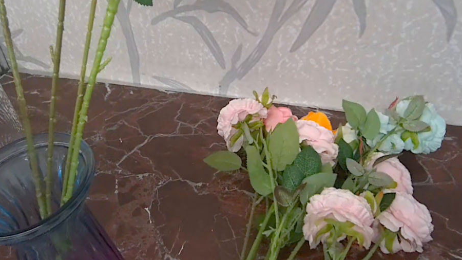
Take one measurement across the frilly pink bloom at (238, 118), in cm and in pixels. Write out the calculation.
Real size: about 7.0 cm
Opposite edges: (223, 138), (254, 99)
Size in pixels = sqrt((254 - 223)^2 + (138 - 99)^2) = 50 px
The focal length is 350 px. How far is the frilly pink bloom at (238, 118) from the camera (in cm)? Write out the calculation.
Distance = focal length * real size / size in pixels = 350 * 7.0 / 50 = 49.0 cm
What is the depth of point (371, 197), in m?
0.41
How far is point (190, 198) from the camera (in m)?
0.52
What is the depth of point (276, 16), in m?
0.62
